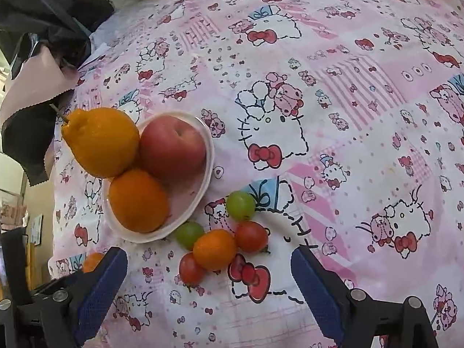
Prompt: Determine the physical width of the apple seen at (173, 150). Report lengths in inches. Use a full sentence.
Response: Edge to edge, the apple seen at (173, 150) spans 3.4 in.

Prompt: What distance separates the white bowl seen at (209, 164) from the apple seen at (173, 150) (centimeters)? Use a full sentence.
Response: As the crow flies, the white bowl seen at (209, 164) to the apple seen at (173, 150) is 4.7 cm.

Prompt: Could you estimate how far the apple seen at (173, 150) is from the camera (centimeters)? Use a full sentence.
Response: The distance between the lens and the apple seen at (173, 150) is 24.5 cm.

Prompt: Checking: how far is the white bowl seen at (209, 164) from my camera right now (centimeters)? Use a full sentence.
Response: Relative to the camera, the white bowl seen at (209, 164) sits at a depth of 26.6 cm.

